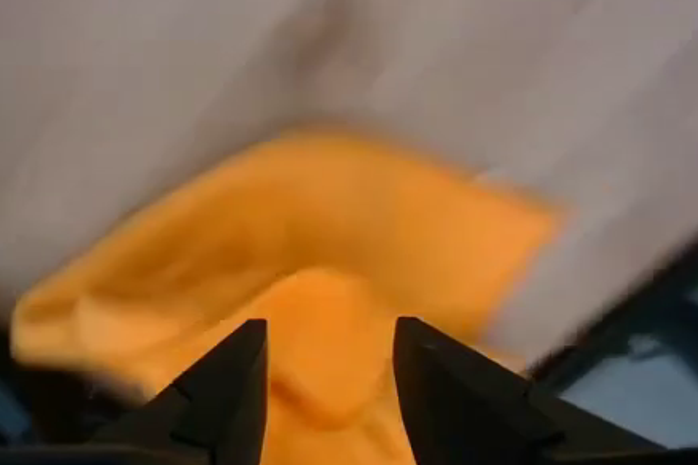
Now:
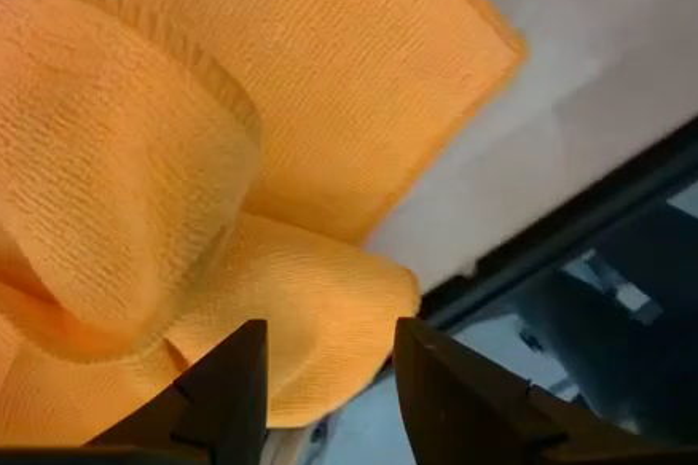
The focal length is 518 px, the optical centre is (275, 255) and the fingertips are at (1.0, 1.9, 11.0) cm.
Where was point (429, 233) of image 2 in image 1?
[524, 326]
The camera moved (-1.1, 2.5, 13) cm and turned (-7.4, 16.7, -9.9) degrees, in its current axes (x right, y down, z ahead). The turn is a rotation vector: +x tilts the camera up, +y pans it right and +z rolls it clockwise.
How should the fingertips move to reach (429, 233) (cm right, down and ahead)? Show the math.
In image 1: (524, 326)
Lens distortion: small
Corrected for the turn = (524, 326) rotated by (7.4, -16.7, 9.9) degrees = (347, 281)
Shift in x = 347 - 429 = -82 px
Pixels from centre = 347 - 275 = 72 px
Depth = (focal length * move right - pixels from centre * move ahead) / shift = (518 * (-1.1) - 72 * 13) / (-82) = (-569.8 - 936) / (-82) = -1505.8 / (-82) = 18.4 cm
Right of the camera = (x - centre x) * depth / focal length = (429 - 275) * 18.4 / 518 = 5.5 cm
Down from the camera = (y - centre y) * depth / focal length = (233 - 255) * 18.4 / 518 = -0.8 cm
From the fingertips = (right, down, depth) - fingertips = (5.5, -0.8, 18.4) - (1.0, 1.9, 11.0) = (4.5, -2.7, 7.4) cm
Would the fingertips close on that exact spot? no
